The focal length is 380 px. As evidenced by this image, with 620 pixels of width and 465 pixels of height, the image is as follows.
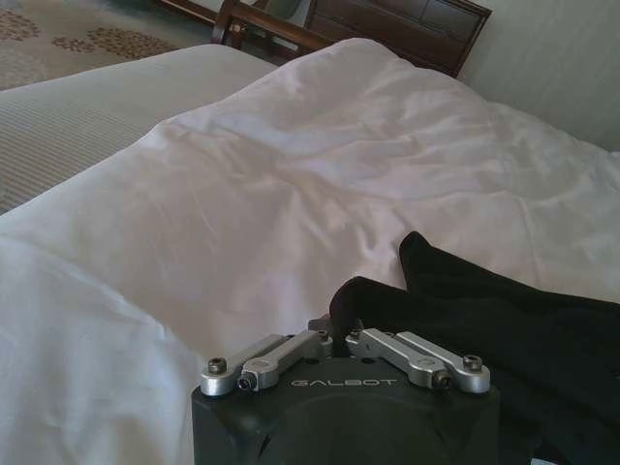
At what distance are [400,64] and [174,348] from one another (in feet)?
3.90

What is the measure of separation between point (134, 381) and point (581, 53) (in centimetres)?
348.2

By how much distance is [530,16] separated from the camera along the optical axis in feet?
8.72

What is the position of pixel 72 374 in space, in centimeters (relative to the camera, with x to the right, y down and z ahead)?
(-11.8, 6.8, 18.7)

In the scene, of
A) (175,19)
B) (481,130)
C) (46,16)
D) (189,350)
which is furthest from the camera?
(175,19)

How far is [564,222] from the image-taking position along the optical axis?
595mm

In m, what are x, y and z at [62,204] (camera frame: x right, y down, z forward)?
(-0.163, -0.021, 0.249)

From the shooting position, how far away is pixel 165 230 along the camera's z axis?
0.898ft

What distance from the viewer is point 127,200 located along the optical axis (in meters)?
0.28

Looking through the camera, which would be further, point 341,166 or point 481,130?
point 481,130

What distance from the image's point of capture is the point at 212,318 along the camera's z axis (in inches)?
9.96

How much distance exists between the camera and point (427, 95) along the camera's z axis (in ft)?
3.16

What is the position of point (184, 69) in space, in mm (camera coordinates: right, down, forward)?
(-353, -467, 1059)

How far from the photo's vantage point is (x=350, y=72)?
2.950ft

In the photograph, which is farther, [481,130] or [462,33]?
[462,33]

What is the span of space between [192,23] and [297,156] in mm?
3105

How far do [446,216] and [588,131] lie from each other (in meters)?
3.23

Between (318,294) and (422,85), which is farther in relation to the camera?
(422,85)

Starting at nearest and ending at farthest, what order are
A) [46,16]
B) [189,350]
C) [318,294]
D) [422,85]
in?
[189,350] < [318,294] < [422,85] < [46,16]

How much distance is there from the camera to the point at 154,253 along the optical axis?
255mm

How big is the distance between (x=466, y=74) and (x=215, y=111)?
3.00m

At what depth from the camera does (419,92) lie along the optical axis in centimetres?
97.3

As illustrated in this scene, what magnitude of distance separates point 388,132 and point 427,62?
87.18 inches
